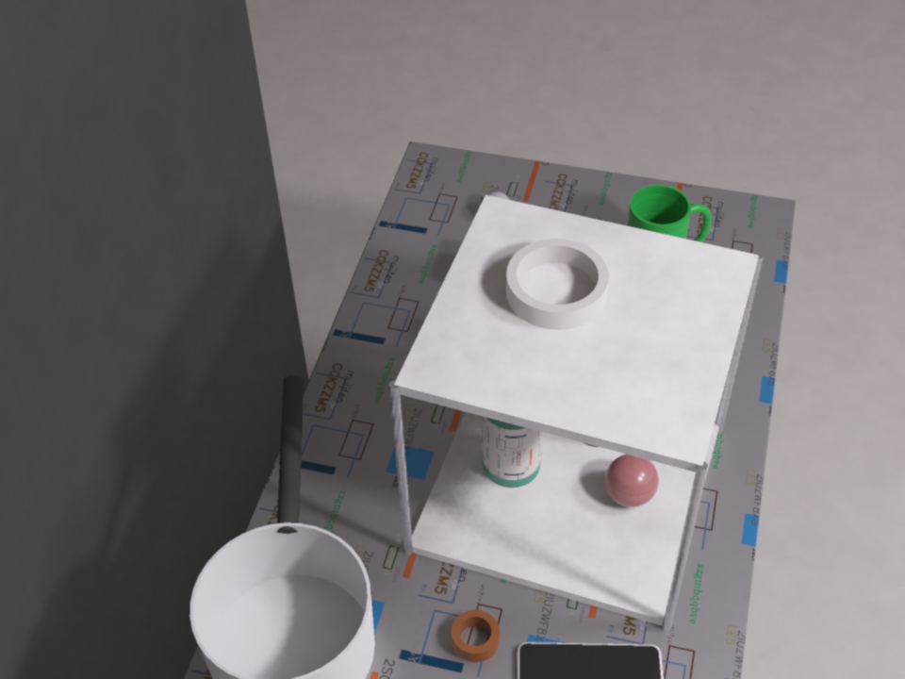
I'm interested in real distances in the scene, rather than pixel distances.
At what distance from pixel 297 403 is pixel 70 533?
0.339 metres

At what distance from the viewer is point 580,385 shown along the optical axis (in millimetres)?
1118

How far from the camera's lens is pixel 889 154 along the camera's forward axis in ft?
9.412

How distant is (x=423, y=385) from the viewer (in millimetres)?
1122

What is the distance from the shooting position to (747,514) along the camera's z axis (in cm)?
135.6

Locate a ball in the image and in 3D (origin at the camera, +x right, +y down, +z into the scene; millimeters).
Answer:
(632, 480), at (186, 146, 1311)

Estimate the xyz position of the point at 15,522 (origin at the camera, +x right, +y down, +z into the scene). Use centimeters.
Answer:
(-45.4, 19.1, 131.5)

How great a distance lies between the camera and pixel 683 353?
114.0 cm

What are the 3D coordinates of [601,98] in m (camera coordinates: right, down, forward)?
(0.357, -0.575, 3.019)

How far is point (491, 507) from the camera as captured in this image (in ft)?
4.441

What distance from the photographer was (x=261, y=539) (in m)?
1.256

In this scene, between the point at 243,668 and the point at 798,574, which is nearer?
the point at 243,668

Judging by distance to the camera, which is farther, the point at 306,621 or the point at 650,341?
the point at 306,621

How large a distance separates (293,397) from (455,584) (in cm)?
25.6

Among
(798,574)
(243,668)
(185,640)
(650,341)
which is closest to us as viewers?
(650,341)

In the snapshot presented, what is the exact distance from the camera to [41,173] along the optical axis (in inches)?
48.94

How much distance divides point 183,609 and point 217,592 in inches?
24.93

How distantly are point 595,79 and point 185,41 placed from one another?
1713 millimetres
